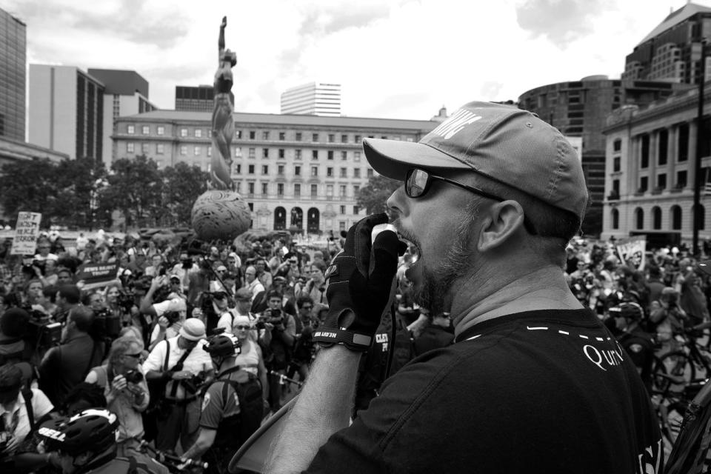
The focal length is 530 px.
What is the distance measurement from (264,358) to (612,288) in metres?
7.45

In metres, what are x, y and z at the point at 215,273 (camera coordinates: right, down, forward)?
(-2.34, 0.61, 8.78)

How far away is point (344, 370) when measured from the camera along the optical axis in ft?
3.79

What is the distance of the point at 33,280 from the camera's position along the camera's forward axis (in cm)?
812

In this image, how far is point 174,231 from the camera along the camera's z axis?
34.4m

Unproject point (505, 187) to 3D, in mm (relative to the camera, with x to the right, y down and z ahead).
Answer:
(316, -104, 1111)

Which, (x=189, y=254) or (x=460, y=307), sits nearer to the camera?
(x=460, y=307)

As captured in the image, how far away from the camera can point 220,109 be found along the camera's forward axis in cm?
2366

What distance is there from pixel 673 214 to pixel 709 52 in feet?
142

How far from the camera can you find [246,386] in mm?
3982

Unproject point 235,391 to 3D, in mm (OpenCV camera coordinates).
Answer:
(-890, 1141, 3895)

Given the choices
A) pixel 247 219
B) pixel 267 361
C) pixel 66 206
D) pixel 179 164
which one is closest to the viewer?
pixel 267 361

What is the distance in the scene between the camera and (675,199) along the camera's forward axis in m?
53.1

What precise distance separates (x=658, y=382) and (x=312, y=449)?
254 inches

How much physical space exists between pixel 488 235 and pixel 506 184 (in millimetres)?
114

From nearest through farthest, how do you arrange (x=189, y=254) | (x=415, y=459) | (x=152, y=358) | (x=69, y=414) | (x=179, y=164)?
(x=415, y=459) < (x=69, y=414) < (x=152, y=358) < (x=189, y=254) < (x=179, y=164)

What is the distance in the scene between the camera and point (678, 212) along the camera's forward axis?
5306 cm

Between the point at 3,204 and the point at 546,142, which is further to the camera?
the point at 3,204

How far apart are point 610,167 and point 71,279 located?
219ft

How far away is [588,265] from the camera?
15.3 meters

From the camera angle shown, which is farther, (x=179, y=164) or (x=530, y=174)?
(x=179, y=164)

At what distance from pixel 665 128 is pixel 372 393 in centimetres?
6196

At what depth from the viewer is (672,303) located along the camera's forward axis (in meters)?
7.66
